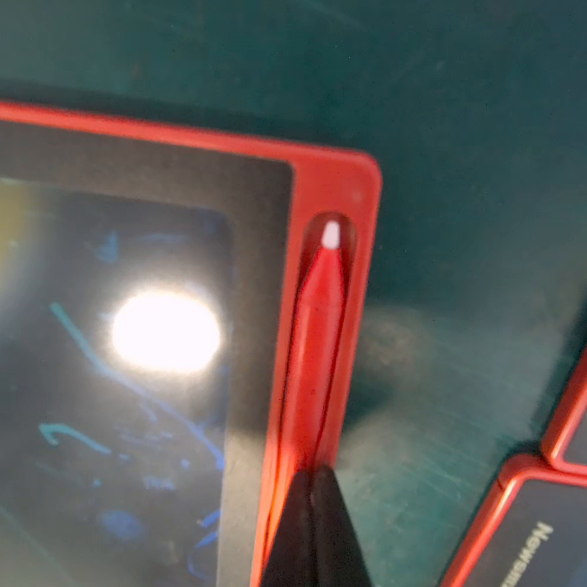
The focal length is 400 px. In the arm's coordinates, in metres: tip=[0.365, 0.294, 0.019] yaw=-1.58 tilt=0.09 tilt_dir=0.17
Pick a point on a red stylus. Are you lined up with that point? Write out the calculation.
Red stylus: pixel (321, 332)
Where the gripper would land: (324, 481)
Gap right in the image ~ -0.001 m
Gap up in the image ~ 0.043 m
Image right, in the arm's axes = (cos(yaw), sin(yaw)) = (cos(-1.58), sin(-1.58)) = (-0.009, -1.000)
Image up, in the arm's axes = (-sin(yaw), cos(yaw)) = (1.000, -0.009)
Move = gap right * image right + gap up * image up = -0.001 * (-0.009, -1.000) + 0.043 * (1.000, -0.009) = (0.043, 0.001) m
Goal = tip + move = (0.365, 0.294) + (0.043, 0.001) = (0.408, 0.295) m
Length of the move = sqrt(0.043**2 + 0.001**2) = 0.043 m
Lined up (within 0.02 m)? 0.043 >= 0.02, so no
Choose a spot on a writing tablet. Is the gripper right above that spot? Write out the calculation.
Writing tablet: pixel (365, 183)
Where the gripper would land: (324, 481)
Gap right in the image ~ 0.005 m
Gap up in the image ~ 0.070 m
Image right, in the arm's axes = (cos(yaw), sin(yaw)) = (cos(-1.58), sin(-1.58)) = (-0.009, -1.000)
Image up, in the arm's axes = (-sin(yaw), cos(yaw)) = (1.000, -0.009)
Move = gap right * image right + gap up * image up = 0.005 * (-0.009, -1.000) + 0.070 * (1.000, -0.009) = (0.070, -0.006) m
Goal = tip + move = (0.365, 0.294) + (0.070, -0.006) = (0.435, 0.288) m
Length of the move = sqrt(0.070**2 + (-0.006)**2) = 0.070 m
Lined up (within 0.02 m)? 0.070 >= 0.02, so no
